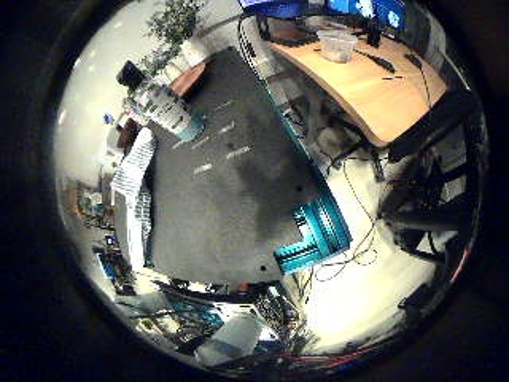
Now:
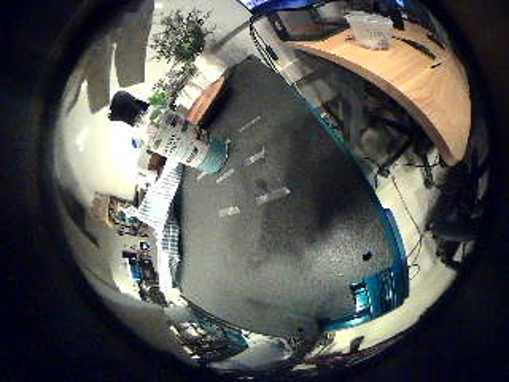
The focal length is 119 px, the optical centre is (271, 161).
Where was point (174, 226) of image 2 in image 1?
[146, 194]
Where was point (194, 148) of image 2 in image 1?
[181, 117]
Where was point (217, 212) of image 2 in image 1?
[191, 172]
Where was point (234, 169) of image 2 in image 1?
[208, 137]
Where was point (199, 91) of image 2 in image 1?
[177, 72]
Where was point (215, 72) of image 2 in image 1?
[197, 57]
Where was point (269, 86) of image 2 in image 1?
[243, 78]
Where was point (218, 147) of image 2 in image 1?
[198, 119]
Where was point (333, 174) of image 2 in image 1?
[278, 138]
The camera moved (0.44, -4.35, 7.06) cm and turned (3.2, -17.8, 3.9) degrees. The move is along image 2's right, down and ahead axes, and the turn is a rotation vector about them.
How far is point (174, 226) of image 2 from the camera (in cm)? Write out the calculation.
In image 1: (146, 194)
Lens distortion: too large to triangulate
Depth by eye ≈ 22.5 cm
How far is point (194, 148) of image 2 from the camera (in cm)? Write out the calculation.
In image 1: (181, 117)
Lens distortion: too large to triangulate
Depth by eye ≈ 16.1 cm
